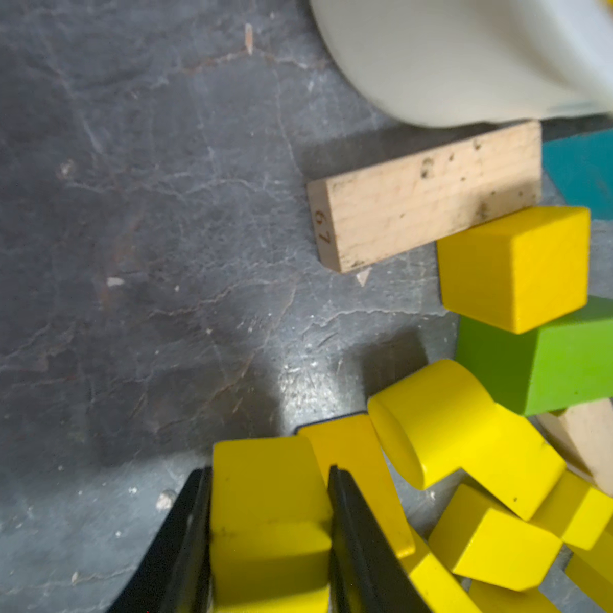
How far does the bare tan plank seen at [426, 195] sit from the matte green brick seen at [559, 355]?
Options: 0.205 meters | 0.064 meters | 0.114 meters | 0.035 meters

0.064 meters

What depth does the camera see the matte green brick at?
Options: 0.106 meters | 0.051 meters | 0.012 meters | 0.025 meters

0.106 meters

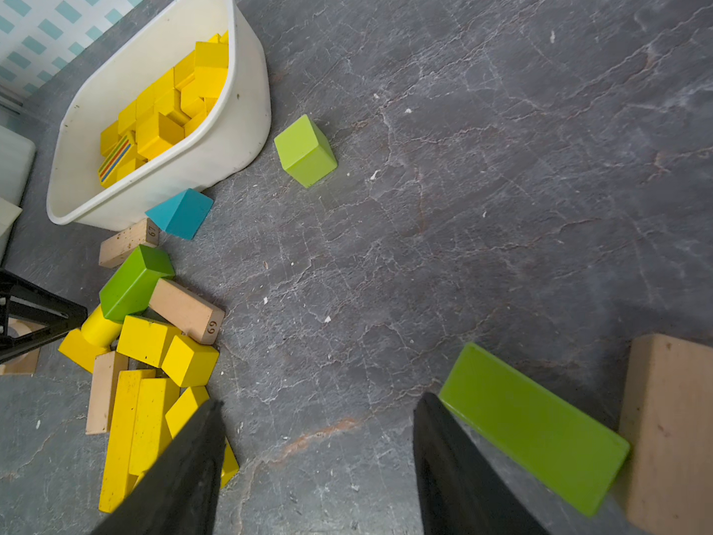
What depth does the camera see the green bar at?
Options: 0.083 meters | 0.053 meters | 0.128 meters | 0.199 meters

0.128 meters

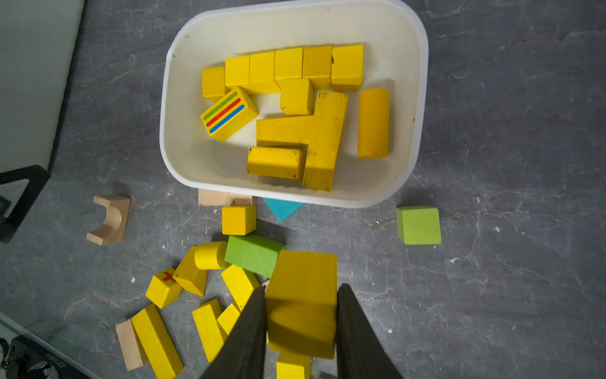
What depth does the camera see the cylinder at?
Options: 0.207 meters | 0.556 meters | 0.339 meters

0.207 meters

